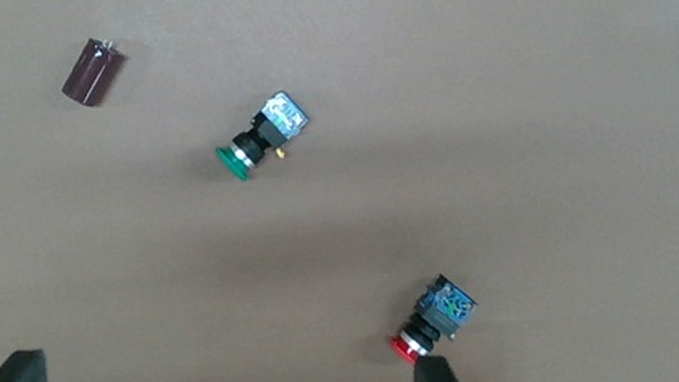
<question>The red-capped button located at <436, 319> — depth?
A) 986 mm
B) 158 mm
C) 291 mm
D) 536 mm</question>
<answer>D</answer>
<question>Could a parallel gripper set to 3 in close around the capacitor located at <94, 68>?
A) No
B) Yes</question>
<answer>B</answer>
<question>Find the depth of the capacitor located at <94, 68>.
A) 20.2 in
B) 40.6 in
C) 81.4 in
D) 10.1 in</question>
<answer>A</answer>
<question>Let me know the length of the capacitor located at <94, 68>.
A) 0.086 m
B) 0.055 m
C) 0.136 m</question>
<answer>B</answer>
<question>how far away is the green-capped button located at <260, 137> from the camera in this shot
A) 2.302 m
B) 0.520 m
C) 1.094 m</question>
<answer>B</answer>
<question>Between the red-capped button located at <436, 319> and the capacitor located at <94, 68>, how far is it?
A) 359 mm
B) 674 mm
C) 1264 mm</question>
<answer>A</answer>
